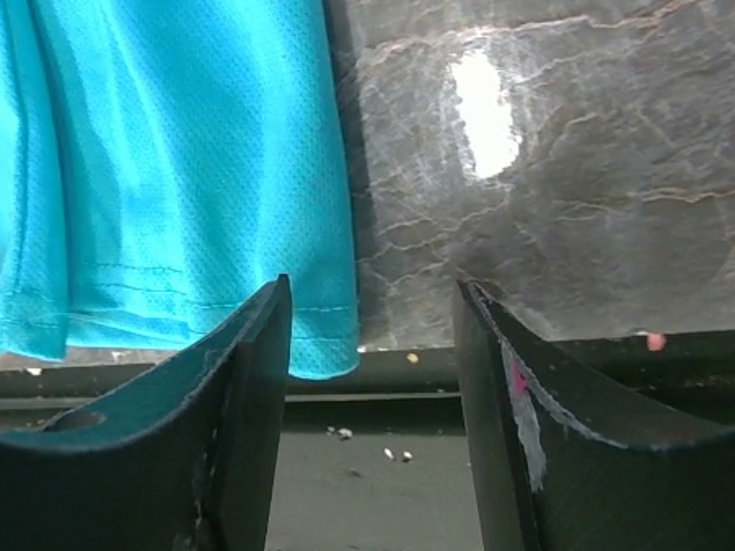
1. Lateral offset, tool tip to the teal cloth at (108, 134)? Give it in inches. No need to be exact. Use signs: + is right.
-3
